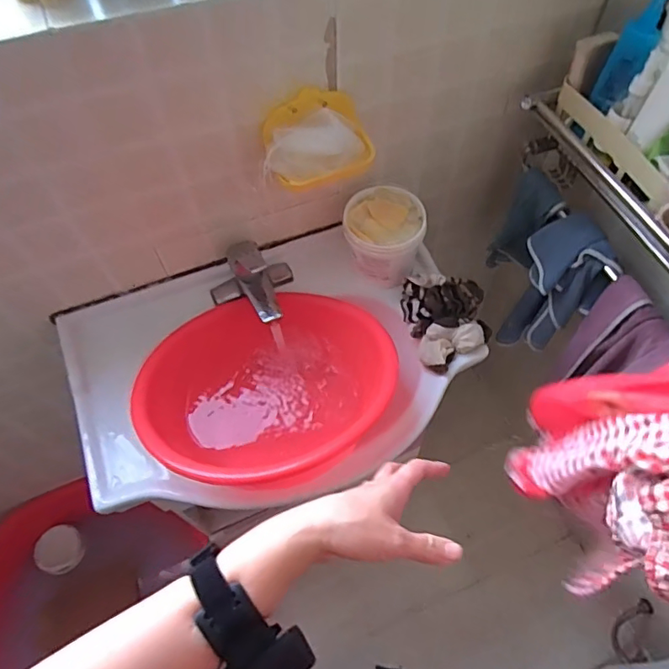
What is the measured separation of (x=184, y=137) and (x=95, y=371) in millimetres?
345

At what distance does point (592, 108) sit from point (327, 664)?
1339 mm

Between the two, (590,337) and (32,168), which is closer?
(32,168)

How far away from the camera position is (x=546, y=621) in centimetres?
120.7

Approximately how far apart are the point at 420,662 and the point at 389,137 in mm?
1222

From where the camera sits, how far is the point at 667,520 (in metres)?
0.32

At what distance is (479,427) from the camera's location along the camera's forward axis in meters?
1.36

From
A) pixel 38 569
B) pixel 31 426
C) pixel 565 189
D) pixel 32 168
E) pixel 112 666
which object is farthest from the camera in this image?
pixel 38 569

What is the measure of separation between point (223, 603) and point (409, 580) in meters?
1.13

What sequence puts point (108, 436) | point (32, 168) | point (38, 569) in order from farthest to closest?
point (38, 569)
point (108, 436)
point (32, 168)

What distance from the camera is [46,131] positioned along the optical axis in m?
0.58

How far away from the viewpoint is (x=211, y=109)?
63.7cm

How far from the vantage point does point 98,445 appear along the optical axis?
2.373 ft

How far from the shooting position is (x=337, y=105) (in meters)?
0.68

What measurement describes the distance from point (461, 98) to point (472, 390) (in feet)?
2.67

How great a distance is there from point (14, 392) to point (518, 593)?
118.6 cm

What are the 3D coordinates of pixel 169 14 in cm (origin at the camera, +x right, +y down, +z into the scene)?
(-16.4, -32.2, 52.7)

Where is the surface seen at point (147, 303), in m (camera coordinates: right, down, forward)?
(-0.276, -0.048, 0.793)

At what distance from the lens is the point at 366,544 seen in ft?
1.27

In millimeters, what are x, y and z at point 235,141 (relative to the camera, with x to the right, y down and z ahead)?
(-127, -252, 683)

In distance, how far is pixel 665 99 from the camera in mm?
609

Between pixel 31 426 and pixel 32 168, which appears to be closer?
pixel 32 168

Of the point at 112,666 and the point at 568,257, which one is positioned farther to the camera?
the point at 568,257
